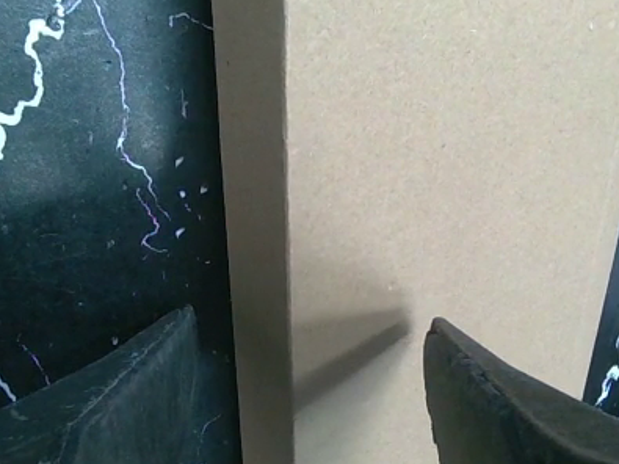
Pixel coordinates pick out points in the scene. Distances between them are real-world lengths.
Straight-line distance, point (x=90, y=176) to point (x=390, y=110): 6.3 cm.
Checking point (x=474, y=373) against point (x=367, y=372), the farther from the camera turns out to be point (x=367, y=372).
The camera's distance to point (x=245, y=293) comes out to 14.2 cm.
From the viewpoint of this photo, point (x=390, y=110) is 12.6 cm away.
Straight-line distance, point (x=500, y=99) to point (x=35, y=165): 10.3 cm.
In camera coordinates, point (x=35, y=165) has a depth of 12.0 cm.
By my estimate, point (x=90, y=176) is 12.7 cm from the camera.
